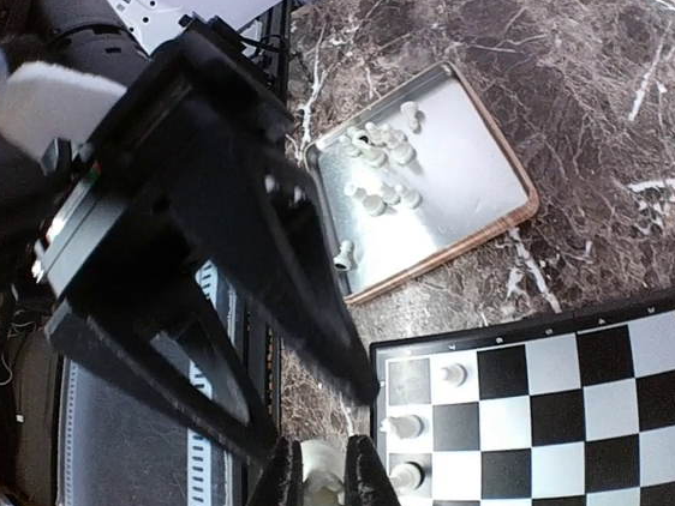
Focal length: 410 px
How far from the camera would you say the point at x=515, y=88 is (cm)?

roughly 29.9 centimetres

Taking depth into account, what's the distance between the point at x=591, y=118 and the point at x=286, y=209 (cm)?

roughly 25.6 centimetres

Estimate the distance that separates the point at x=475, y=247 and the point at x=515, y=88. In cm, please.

roughly 14.1 centimetres

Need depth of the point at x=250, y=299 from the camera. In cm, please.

roughly 9.3 centimetres

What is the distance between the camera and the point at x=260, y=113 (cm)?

roughly 12.2 centimetres

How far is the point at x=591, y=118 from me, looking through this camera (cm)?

roughly 25.5 centimetres

